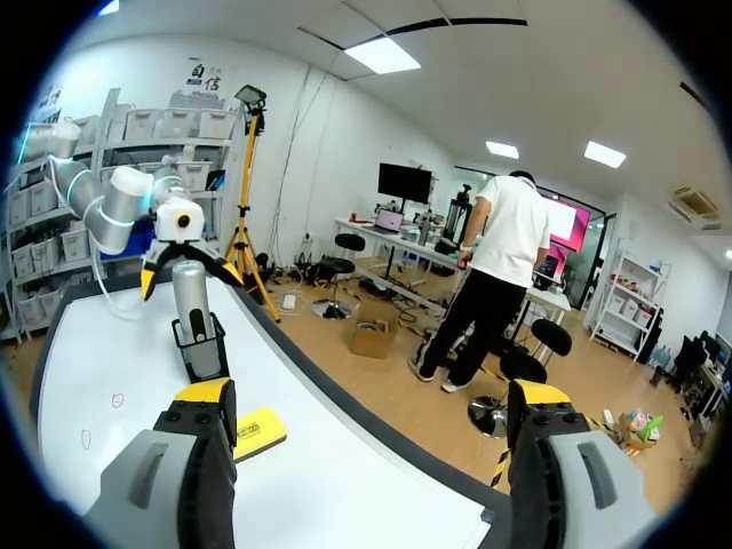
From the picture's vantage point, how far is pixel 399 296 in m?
2.86

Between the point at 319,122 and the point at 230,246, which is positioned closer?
the point at 230,246

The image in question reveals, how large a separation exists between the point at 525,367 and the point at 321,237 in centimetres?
282.7

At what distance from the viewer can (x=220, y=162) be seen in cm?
164.6

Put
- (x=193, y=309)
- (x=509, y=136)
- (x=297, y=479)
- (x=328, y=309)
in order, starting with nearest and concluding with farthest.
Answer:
(x=297, y=479)
(x=193, y=309)
(x=328, y=309)
(x=509, y=136)

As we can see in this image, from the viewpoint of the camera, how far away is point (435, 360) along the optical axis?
1.46 m

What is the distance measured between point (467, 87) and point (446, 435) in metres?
3.48

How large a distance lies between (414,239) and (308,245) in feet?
5.04

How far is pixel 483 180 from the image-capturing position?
507.4 cm

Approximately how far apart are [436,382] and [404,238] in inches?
49.98

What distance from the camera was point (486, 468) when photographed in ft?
2.85

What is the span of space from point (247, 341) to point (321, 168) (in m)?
2.85

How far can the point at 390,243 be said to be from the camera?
2087mm

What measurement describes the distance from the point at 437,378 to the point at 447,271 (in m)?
2.88

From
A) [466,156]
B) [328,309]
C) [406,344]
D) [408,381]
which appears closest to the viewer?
[408,381]

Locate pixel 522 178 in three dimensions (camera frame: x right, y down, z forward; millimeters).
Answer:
(855, -575, 1095)

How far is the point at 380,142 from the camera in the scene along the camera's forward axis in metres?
3.36

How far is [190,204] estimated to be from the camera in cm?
29.8

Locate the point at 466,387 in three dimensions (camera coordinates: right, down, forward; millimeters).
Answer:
(673, 768, 1513)

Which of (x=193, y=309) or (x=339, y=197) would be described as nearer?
(x=193, y=309)

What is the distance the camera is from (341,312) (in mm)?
2177

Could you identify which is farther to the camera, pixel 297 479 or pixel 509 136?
pixel 509 136

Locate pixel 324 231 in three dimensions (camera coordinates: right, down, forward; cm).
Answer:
(-64.8, -65.5, 319.3)
